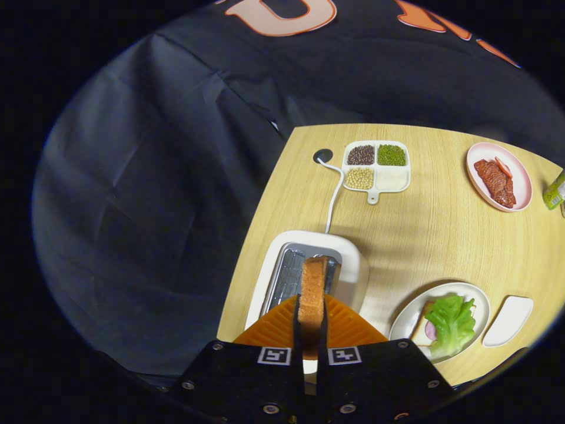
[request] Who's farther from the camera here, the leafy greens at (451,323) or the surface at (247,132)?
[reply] the surface at (247,132)
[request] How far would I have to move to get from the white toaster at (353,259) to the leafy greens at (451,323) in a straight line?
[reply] roughly 233 millimetres
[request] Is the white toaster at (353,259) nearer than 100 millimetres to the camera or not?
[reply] nope
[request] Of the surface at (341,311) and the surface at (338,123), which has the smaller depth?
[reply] the surface at (341,311)
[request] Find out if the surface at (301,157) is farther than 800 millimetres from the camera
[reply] nope
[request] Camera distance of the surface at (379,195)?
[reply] roughly 365 millimetres
